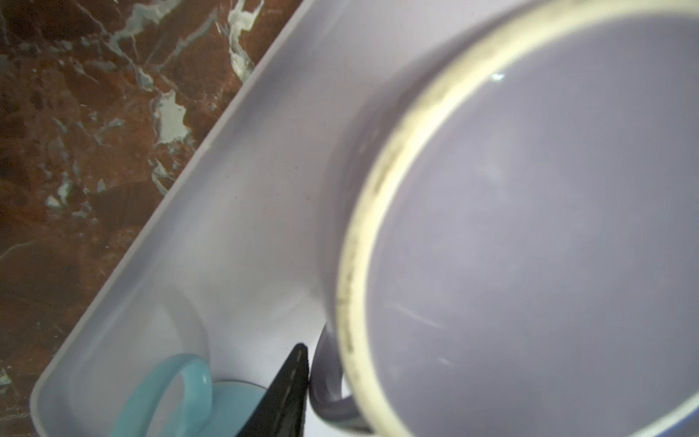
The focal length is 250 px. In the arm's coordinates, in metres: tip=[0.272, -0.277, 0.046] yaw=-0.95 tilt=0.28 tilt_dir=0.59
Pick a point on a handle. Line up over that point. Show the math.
Handle: at (188, 419)
Going straight down, the gripper lands at: (345, 308)
Offset right in the picture ≈ -0.073 m
Offset up in the picture ≈ -0.038 m
Picture right, in the arm's axes = (cos(yaw), sin(yaw)) = (cos(-0.95), sin(-0.95)) = (0.582, -0.813)
Picture up, in the arm's axes = (-sin(yaw), cos(yaw)) = (0.813, 0.582)
Move = offset right × picture right + offset up × picture up = -0.073 × (0.582, -0.813) + (-0.038) × (0.813, 0.582) = (-0.073, 0.037) m
Goal = tip + move = (0.272, -0.277) + (-0.073, 0.037) = (0.199, -0.240) m
Length of the move = √((-0.073)² + 0.037²) = 0.082 m
Lined up before the move (within 0.02 m)? 0.082 ≥ 0.02, so no
